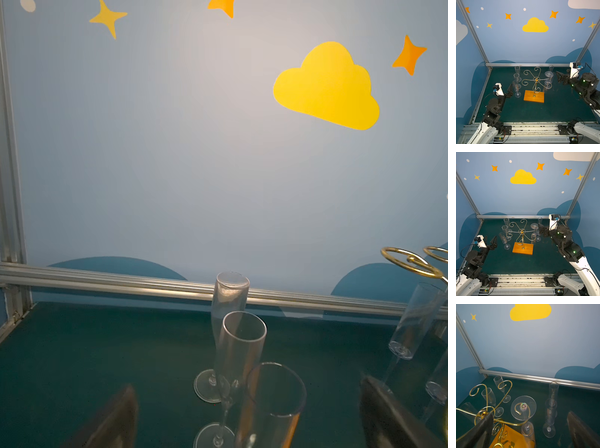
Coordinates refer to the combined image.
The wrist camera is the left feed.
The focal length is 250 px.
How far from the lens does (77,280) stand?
1.792 ft

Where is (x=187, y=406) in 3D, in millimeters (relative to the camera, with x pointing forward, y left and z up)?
(398, 60, -283)

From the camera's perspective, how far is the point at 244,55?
0.501m

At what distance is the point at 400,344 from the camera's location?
0.439 metres

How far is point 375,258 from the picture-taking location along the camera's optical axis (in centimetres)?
66.8

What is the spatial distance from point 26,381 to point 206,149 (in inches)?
19.06

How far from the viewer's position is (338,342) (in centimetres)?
60.4

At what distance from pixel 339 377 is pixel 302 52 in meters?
0.627

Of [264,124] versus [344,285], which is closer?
[264,124]

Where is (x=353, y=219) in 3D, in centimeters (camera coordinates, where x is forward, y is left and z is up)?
(62.7, -34.0, 0.6)

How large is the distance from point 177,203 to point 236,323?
0.335m

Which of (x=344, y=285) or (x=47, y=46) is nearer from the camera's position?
(x=47, y=46)

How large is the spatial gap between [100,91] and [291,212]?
0.445 m

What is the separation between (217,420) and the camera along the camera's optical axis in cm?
38.3

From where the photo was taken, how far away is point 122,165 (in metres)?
0.536

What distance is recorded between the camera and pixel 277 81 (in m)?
0.519

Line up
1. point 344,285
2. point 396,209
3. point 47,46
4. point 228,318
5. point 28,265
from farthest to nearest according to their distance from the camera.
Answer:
point 344,285 > point 396,209 > point 28,265 > point 47,46 > point 228,318
